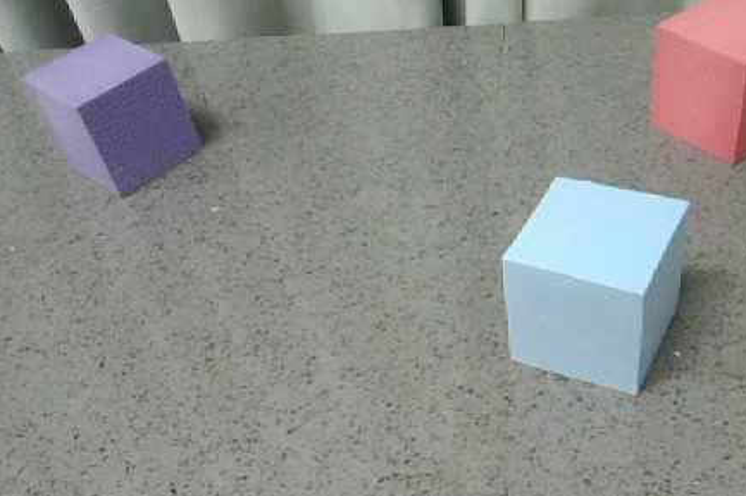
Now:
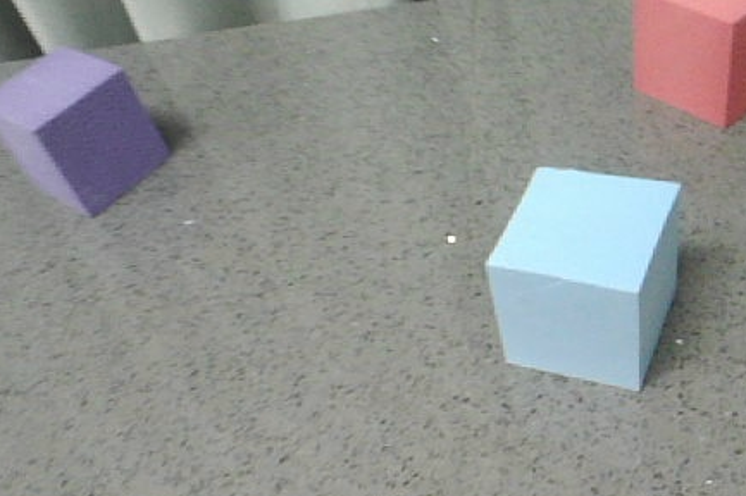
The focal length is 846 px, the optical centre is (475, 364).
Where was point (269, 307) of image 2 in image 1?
[287, 292]
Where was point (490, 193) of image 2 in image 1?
[506, 206]
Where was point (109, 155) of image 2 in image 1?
[146, 139]
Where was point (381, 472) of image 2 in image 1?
[384, 450]
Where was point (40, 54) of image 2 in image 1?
[83, 43]
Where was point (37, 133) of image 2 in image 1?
[78, 110]
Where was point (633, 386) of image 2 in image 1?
[631, 390]
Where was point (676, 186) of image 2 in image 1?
[685, 204]
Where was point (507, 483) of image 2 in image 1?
[504, 468]
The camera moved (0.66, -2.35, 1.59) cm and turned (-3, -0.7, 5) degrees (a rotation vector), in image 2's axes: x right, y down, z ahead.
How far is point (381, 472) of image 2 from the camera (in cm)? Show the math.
In image 1: (384, 450)
Lens distortion: small
Without the rotation = (384, 450) rotated by (3, 0.7, -5) degrees = (401, 413)
Shift in y = 413 - 472 = -59 px
Pixels from centre = 413 - 364 = 49 px
Depth = (focal length * move down - pixels from centre * move ahead) / shift = (846 * (-2.35) - 49 * 1.59) / (-59) = (-1988.1 - 77.91) / (-59) = -2066.01 / (-59) = 35.0 cm
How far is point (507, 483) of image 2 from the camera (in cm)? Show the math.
In image 1: (504, 468)
Lens distortion: small
Without the rotation = (504, 468) rotated by (3, 0.7, -5) degrees = (521, 420)
Shift in y = 420 - 483 = -63 px
Pixels from centre = 420 - 364 = 56 px
Depth = (focal length * move down - pixels from centre * move ahead) / shift = (846 * (-2.35) - 56 * 1.59) / (-63) = (-1988.1 - 89.04) / (-63) = -2077.14 / (-63) = 33.0 cm
